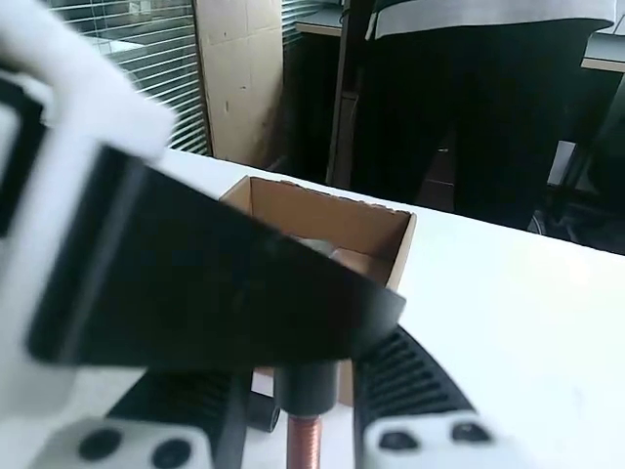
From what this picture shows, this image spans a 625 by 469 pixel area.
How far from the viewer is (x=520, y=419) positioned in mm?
264

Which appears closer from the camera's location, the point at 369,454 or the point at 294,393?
the point at 369,454

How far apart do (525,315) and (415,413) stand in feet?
0.980

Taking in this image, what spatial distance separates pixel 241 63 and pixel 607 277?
1.188 metres

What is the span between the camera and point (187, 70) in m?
1.144

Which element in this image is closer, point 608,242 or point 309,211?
point 309,211

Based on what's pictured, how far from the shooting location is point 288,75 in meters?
1.596

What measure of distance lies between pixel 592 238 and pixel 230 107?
1513 mm

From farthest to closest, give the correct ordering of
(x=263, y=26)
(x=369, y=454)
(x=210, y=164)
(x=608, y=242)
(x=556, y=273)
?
(x=608, y=242) → (x=263, y=26) → (x=210, y=164) → (x=556, y=273) → (x=369, y=454)

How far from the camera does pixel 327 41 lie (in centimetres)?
172.7

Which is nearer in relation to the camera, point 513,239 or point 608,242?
point 513,239

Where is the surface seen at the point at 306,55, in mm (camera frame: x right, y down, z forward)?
(-55, -680, 1671)

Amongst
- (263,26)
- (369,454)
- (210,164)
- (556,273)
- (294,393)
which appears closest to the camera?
(369,454)

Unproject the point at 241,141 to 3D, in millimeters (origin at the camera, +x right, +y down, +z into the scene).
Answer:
(-259, -308, 1448)

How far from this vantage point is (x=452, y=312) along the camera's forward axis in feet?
1.112

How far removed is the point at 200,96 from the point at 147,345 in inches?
49.38

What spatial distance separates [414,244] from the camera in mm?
414

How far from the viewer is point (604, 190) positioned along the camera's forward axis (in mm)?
1894

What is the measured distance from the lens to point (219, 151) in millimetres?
1363

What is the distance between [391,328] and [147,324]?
0.062 metres

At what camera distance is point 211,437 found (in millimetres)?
78

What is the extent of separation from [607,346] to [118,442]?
351mm

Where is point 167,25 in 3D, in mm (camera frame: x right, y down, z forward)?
(-362, -494, 1046)
